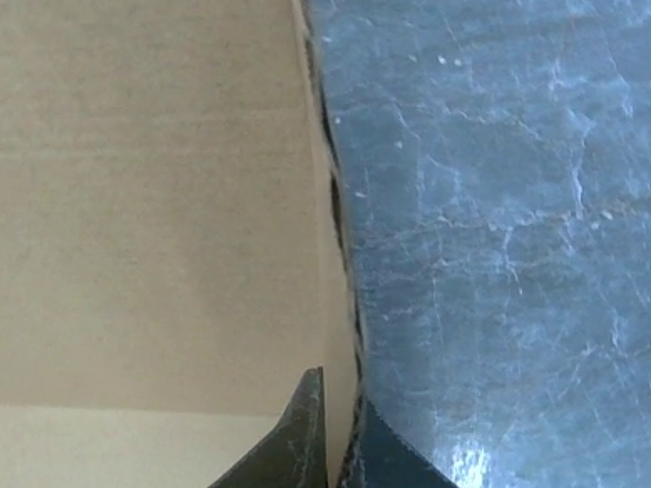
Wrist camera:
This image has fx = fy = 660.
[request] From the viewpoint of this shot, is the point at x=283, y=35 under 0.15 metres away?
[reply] no
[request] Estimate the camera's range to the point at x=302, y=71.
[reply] Roughly 0.308 metres from the viewpoint.
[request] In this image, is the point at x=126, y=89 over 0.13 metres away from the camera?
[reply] yes
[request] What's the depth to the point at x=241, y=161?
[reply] Approximately 0.298 metres.
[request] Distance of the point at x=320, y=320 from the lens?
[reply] I'd estimate 0.290 metres.
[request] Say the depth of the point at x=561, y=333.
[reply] Looks like 0.277 metres.
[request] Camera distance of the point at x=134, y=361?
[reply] The camera is 0.291 metres from the point at x=134, y=361.
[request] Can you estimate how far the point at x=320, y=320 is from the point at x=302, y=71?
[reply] It comes to 0.115 metres.
